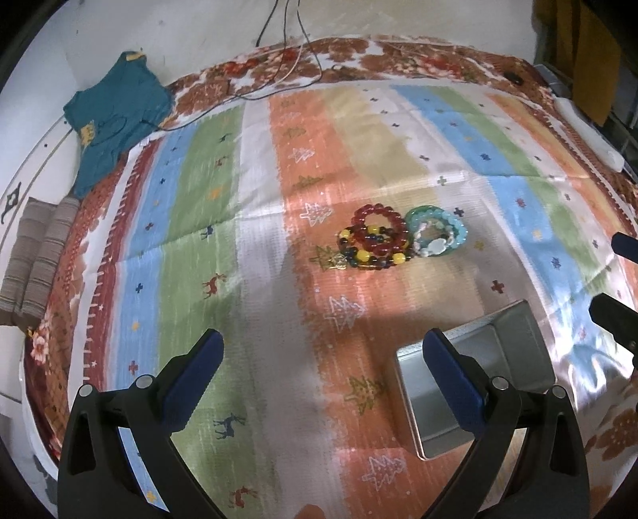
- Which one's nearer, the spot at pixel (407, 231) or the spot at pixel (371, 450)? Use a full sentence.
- Of the spot at pixel (407, 231) and the spot at pixel (371, 450), the camera is closer to the spot at pixel (371, 450).
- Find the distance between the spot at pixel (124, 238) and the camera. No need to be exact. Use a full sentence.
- In this image, the depth of the spot at pixel (124, 238) is roughly 0.33 m.
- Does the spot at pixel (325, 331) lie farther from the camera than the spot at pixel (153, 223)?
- No.
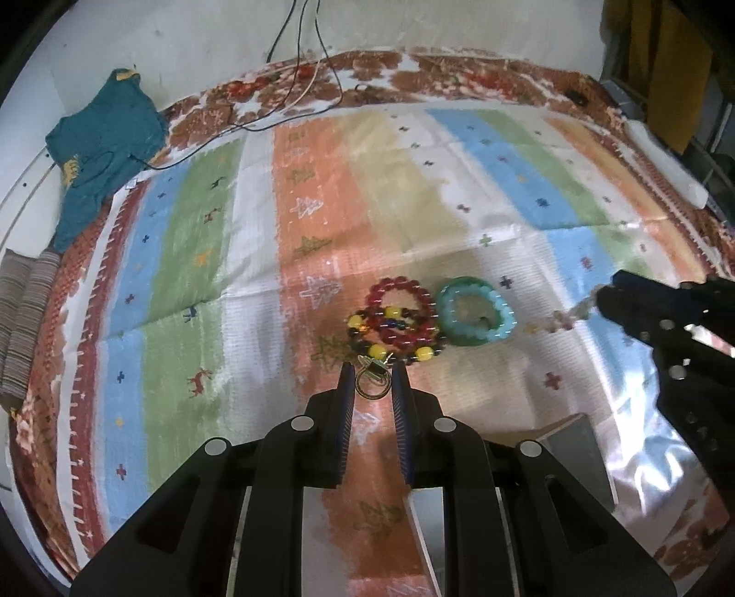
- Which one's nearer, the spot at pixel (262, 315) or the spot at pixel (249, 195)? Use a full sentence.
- Of the spot at pixel (262, 315) and the spot at pixel (249, 195), the camera is closer to the spot at pixel (262, 315).
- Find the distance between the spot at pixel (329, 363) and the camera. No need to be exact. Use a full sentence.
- In this image, the depth of the spot at pixel (329, 363) is roughly 0.24 m.
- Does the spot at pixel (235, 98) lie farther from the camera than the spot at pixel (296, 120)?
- Yes.
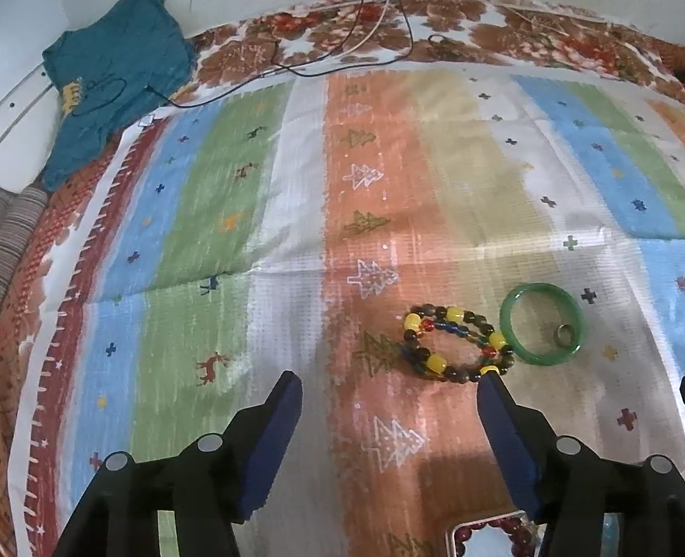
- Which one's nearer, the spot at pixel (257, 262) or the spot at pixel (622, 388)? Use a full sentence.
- Of the spot at pixel (257, 262) and the spot at pixel (622, 388), the camera is closer to the spot at pixel (622, 388).
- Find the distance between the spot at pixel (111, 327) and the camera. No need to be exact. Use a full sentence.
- In this image, the depth of the spot at pixel (111, 327) is roughly 0.30 m.
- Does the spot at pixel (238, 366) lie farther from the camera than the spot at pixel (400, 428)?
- Yes.
